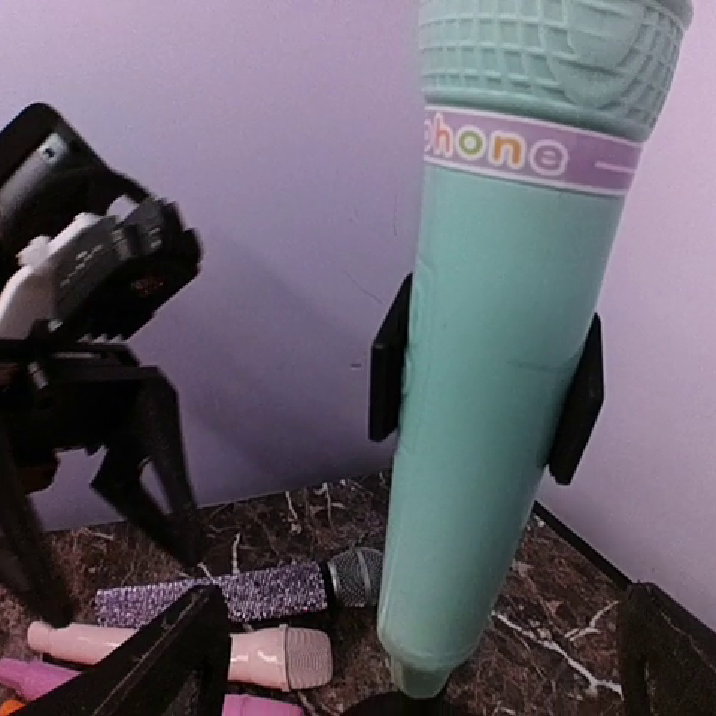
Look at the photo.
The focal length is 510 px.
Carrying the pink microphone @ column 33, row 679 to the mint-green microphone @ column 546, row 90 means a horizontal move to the right in the frame.
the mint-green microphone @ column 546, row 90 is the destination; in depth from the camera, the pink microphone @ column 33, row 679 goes closer
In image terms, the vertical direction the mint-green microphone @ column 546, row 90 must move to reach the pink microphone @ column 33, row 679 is down.
